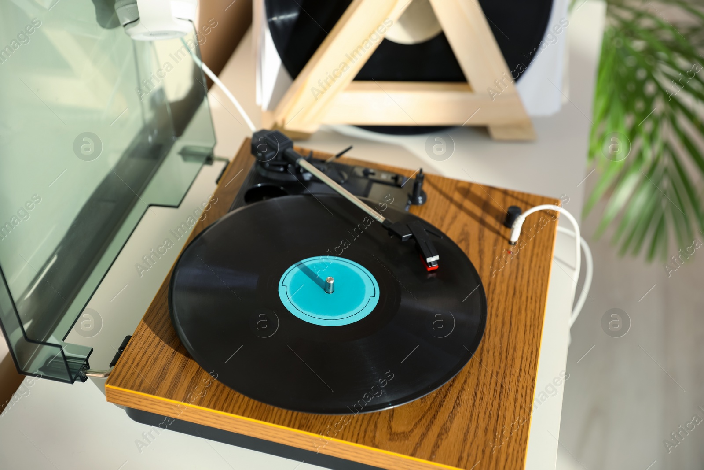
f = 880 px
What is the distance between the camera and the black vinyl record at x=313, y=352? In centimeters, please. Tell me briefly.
80.2 cm, roughly.
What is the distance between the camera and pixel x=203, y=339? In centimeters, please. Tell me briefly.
80.3 cm, roughly.
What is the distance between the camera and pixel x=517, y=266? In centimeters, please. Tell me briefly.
93.6 cm, roughly.
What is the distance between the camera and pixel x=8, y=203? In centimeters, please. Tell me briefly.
80.2 cm, roughly.
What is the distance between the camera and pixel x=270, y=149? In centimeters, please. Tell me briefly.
98.6 cm, roughly.
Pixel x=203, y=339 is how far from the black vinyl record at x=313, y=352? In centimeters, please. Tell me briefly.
Roughly 10.1 cm.
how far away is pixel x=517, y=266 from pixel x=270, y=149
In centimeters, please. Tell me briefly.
Best guess: 29.9 cm.
